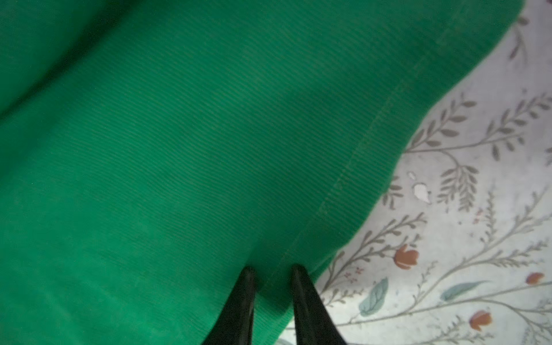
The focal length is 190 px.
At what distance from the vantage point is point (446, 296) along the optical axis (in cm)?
9.9

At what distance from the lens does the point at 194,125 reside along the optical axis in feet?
0.26

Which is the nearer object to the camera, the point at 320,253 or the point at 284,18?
the point at 284,18

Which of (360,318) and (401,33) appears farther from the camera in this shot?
(360,318)

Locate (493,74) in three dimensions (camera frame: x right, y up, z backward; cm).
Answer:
(8.7, 3.5, -7.6)

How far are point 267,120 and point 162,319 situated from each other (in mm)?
109

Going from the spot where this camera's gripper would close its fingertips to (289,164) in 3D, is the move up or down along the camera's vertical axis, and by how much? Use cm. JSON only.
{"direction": "up", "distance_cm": 5.2}

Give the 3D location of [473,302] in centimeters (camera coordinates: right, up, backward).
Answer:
(10.3, -6.5, -9.9)

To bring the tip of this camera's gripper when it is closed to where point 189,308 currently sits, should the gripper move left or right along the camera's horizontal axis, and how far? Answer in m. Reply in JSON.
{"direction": "left", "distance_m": 0.042}

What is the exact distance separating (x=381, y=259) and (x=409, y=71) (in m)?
0.08

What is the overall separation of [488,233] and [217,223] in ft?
0.42

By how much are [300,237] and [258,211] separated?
0.074ft

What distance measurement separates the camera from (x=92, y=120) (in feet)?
0.25

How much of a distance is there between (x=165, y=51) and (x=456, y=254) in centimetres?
15.3

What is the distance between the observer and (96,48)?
7.0 centimetres

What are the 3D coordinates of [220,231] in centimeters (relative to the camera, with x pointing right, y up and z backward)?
(-2.5, -2.8, -9.0)

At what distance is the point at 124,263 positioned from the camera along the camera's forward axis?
3.65 inches

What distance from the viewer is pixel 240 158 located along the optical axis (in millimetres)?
82

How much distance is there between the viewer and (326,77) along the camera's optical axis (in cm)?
7.5

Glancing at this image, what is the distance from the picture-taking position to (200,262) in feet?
0.30

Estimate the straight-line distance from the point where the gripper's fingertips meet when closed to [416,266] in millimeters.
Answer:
72

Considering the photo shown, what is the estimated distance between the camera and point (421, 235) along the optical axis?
0.09 meters

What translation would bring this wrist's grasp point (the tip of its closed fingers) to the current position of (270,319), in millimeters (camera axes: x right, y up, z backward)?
(-1, -23, -5)

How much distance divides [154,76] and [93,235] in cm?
7.5
